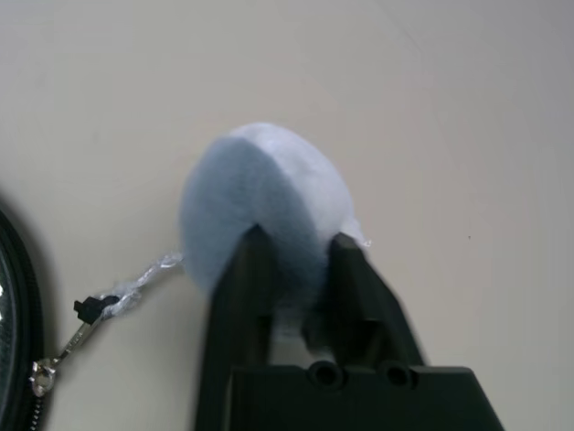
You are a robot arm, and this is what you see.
Q: I want the one farther from the camera, the spot at [335, 248] or the spot at [24, 355].
A: the spot at [24, 355]
Q: How much distance separates the camera from the spot at [239, 161], in cm?
A: 13.1cm
Q: How far away does the spot at [380, 296] sit from the point where this was shot, in cm?
A: 9.6cm
Q: Find the distance between the spot at [18, 380] and the camera. I need it in cm.
A: 14.2cm
Q: The spot at [30, 414] and the spot at [324, 148]: which one is nearer to the camera?
A: the spot at [30, 414]
